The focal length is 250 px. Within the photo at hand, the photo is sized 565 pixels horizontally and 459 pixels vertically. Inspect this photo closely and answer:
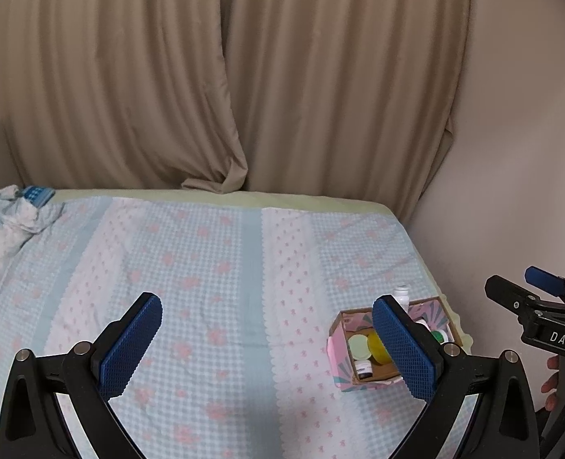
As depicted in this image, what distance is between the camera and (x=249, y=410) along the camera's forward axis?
40.4 cm

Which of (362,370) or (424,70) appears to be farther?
(424,70)

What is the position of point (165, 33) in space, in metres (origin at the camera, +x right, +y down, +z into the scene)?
(-0.364, -0.634, 0.548)

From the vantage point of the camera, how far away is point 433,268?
90.6 centimetres

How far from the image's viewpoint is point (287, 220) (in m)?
0.88

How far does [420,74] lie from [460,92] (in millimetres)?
187

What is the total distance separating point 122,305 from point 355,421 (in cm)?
61.7

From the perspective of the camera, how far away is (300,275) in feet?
2.32

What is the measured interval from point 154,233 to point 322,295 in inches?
21.63

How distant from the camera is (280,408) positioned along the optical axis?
1.367 ft

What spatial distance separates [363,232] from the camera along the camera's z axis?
90.4 cm

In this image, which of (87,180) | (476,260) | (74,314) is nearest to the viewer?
(74,314)

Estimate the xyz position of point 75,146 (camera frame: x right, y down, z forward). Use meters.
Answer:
(-0.857, -0.351, 0.730)

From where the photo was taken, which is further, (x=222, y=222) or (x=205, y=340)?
(x=222, y=222)

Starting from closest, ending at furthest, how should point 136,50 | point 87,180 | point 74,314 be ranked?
point 74,314
point 136,50
point 87,180

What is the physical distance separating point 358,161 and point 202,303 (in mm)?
793

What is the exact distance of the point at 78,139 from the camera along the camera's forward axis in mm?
715

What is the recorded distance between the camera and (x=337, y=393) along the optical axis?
0.45 m

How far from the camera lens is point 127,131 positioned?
2.518ft

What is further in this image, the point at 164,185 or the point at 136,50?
the point at 164,185

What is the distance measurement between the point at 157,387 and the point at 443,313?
0.69 meters

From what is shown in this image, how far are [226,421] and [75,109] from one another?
112.2 cm

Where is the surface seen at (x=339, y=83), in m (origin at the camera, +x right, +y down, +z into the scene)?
(0.206, -0.511, 0.753)
